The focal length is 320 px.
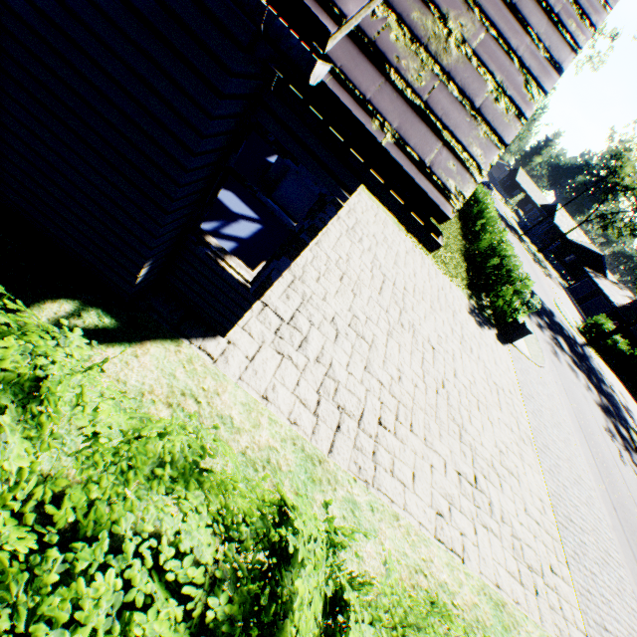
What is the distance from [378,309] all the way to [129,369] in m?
5.67

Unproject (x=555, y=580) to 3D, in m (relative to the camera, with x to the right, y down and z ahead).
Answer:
(4.76, 5.26, 6.39)

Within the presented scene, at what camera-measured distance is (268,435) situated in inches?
162

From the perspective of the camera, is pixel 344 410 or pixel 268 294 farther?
pixel 268 294

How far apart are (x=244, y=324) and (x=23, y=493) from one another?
3531 millimetres

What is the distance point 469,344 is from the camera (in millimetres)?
10430

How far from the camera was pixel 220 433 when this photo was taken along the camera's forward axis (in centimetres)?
375

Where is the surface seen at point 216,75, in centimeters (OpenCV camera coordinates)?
(-71, -168, 220)

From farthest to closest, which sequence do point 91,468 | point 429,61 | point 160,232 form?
point 160,232 → point 429,61 → point 91,468

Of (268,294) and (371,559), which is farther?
(268,294)

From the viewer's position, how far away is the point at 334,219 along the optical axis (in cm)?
907

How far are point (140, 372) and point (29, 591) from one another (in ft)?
8.45

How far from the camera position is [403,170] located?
2.18m

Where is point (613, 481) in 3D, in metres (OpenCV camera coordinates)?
(11.33, 6.25, 12.23)

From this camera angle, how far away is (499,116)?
7.95 ft

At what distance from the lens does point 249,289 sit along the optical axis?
12.6ft

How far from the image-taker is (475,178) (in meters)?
2.32

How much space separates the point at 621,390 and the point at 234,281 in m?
36.7

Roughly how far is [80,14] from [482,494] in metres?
8.62

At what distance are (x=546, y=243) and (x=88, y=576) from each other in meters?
73.7

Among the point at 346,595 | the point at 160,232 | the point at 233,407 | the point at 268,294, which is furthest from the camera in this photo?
the point at 268,294

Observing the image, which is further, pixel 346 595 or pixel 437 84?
pixel 437 84

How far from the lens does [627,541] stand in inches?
387
